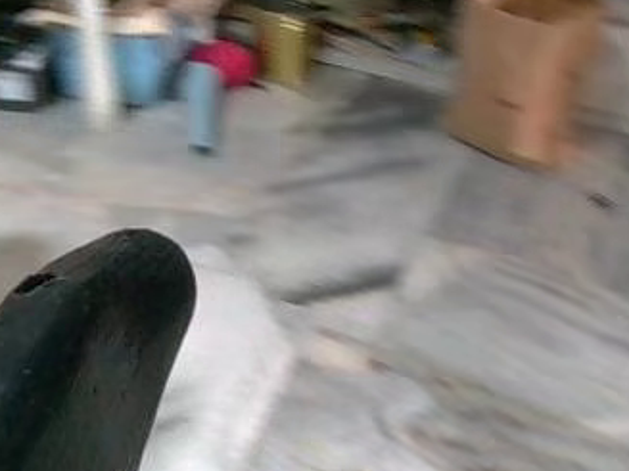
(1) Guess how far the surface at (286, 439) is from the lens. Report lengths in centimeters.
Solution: Roughly 103.3 cm from the viewpoint.
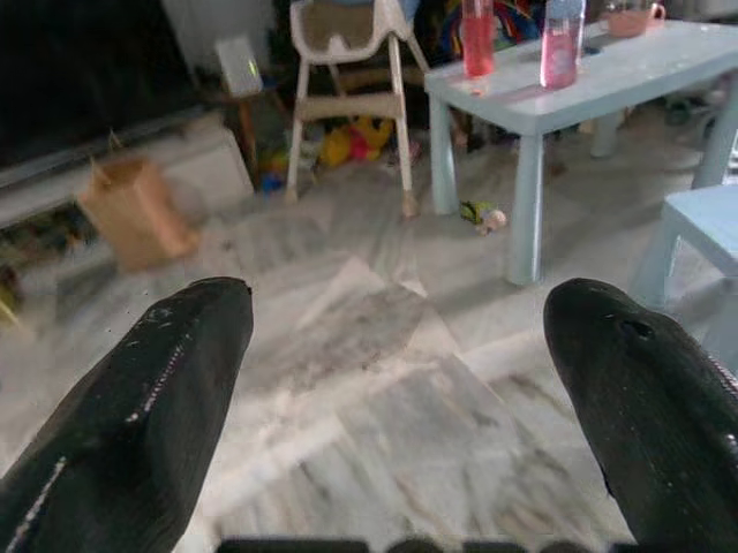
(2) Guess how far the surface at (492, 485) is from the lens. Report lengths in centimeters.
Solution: Roughly 86.5 cm from the viewpoint.
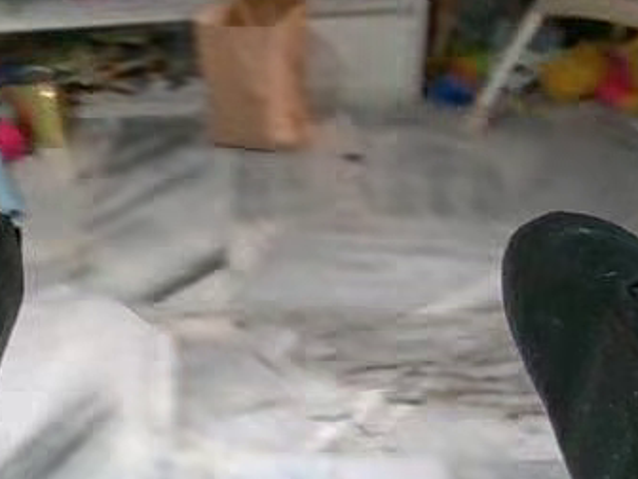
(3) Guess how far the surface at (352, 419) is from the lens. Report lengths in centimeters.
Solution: Roughly 117.1 cm from the viewpoint.
